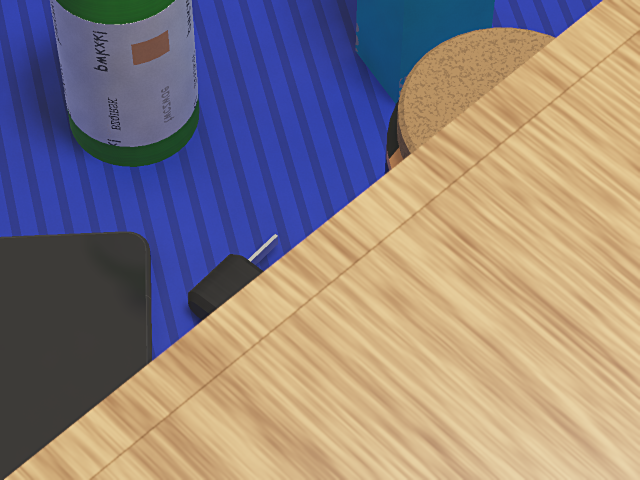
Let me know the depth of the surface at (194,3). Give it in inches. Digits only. 37.3
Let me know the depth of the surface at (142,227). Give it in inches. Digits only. 34.6
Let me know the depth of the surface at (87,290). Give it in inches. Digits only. 33.5
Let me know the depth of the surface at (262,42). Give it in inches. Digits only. 36.8
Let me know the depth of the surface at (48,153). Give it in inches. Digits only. 35.4
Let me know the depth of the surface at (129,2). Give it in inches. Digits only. 31.7
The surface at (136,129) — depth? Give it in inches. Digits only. 34.4
